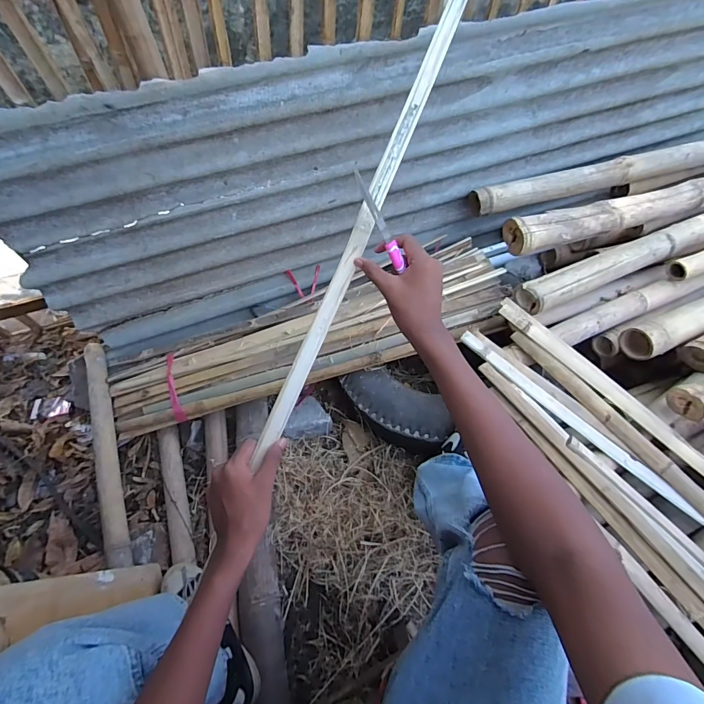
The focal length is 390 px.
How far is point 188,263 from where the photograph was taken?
91.5 cm

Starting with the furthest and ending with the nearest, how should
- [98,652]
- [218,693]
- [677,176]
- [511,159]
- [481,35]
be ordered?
[677,176] → [511,159] → [481,35] → [218,693] → [98,652]

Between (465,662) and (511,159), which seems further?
(511,159)

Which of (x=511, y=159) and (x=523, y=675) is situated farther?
(x=511, y=159)

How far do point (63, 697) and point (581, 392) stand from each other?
0.833m

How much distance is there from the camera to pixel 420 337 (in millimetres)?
450

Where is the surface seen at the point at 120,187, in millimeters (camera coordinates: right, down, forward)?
(-464, -330, 744)

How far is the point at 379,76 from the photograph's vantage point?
768 mm

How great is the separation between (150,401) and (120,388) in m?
0.086

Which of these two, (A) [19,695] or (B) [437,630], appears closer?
(A) [19,695]

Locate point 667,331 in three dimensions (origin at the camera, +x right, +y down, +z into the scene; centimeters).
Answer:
(63.8, -4.3, 81.8)

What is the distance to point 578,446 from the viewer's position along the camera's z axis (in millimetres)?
603

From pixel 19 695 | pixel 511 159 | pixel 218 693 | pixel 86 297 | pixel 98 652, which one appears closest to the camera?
pixel 19 695

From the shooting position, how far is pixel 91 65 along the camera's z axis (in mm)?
730

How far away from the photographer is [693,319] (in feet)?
2.762

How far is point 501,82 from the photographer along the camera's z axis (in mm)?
863

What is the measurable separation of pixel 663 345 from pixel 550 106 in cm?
62.0

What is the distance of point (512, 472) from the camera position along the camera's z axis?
1.283 ft

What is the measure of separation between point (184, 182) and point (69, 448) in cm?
73.7

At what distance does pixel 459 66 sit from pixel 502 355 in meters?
0.617

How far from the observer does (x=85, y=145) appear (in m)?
0.677

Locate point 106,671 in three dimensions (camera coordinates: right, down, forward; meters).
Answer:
(-0.238, 0.308, 0.379)

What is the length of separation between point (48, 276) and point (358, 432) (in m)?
0.780
